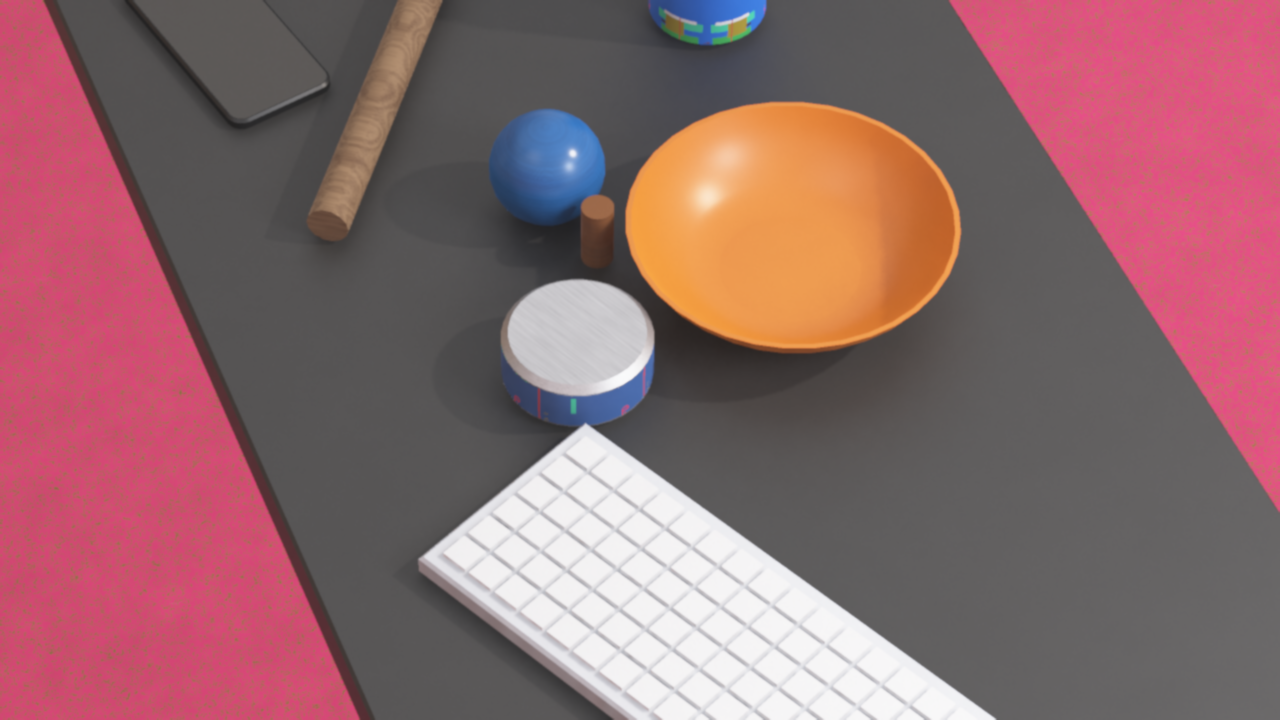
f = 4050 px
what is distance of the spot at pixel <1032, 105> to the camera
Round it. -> 364 cm
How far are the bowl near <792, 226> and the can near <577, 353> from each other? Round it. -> 18 cm
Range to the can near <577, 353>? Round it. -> 223 cm
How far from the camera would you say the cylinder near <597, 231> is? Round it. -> 230 cm
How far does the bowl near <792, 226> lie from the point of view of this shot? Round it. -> 234 cm
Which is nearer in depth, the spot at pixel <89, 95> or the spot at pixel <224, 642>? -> the spot at pixel <89, 95>
